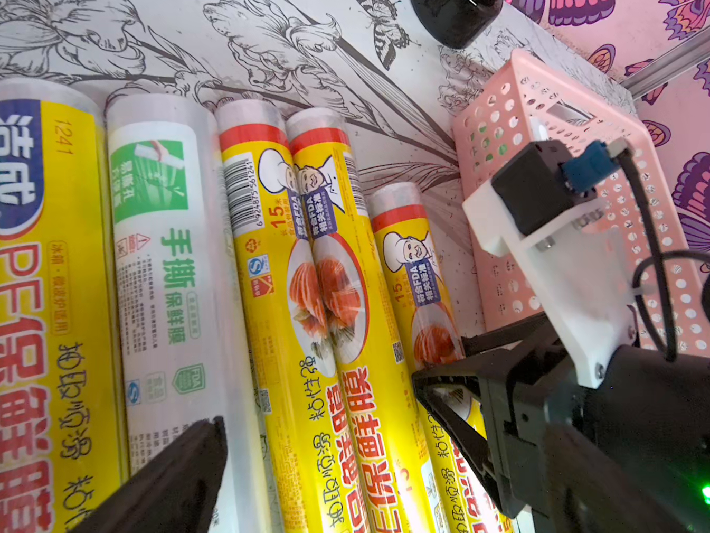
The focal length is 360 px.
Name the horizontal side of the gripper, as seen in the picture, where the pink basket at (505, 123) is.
Right

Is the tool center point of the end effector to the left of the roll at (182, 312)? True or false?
False

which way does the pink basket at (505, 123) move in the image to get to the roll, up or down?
Down

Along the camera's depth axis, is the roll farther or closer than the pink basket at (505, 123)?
Closer

